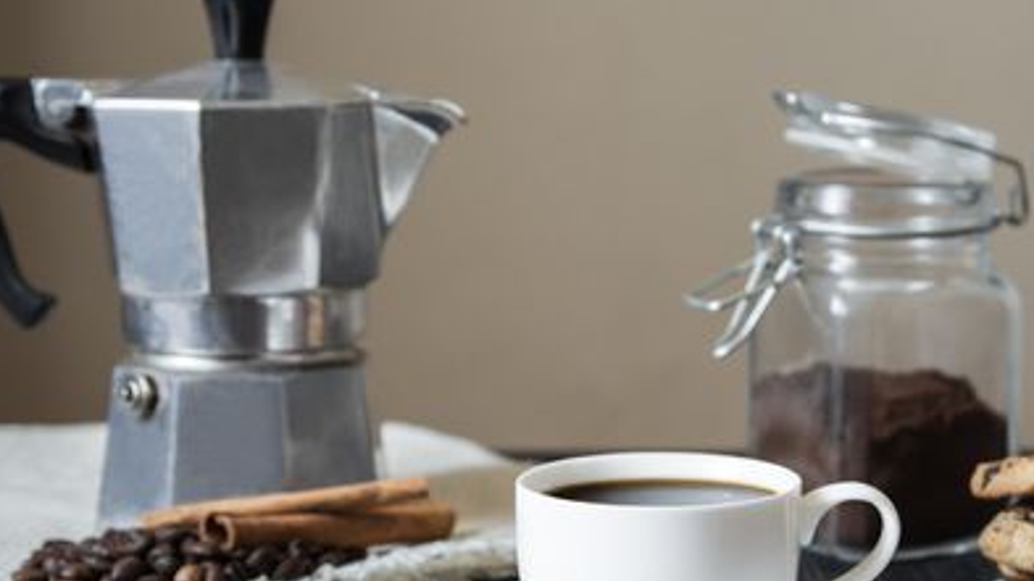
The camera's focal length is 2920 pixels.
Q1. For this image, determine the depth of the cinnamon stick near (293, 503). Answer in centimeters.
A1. about 95.2cm

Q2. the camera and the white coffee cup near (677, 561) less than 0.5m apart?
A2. nope

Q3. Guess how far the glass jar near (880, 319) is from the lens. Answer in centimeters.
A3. about 98.2cm

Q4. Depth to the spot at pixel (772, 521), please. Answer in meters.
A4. about 0.777m

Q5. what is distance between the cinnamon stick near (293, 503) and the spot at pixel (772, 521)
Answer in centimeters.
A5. about 22.8cm

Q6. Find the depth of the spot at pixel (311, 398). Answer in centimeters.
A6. about 100.6cm

